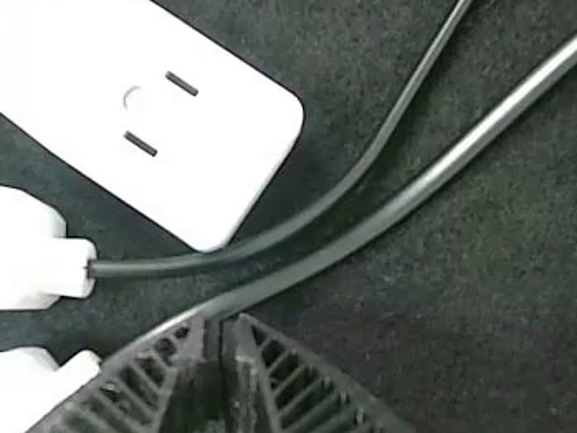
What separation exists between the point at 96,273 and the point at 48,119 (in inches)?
1.12

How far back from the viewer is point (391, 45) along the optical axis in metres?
0.138

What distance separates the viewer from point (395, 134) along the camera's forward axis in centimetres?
13.7

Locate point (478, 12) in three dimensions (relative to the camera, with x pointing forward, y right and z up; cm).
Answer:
(13.9, 3.4, 3.7)

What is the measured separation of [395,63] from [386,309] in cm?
4.5

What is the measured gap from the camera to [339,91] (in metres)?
0.138

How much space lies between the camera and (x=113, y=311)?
0.135 metres

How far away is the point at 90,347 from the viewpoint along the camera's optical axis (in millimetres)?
135

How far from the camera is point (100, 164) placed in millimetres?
121

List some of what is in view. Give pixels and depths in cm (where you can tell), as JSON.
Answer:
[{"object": "cord", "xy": [493, 119]}, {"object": "socket", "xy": [138, 101], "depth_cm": 12.1}]

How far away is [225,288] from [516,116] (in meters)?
0.060

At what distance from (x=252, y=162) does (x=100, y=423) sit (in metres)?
0.046

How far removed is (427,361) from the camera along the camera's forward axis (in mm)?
133

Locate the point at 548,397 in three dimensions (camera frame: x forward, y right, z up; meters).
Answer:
(0.132, 0.045, -0.031)

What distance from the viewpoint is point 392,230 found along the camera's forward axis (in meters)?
0.136
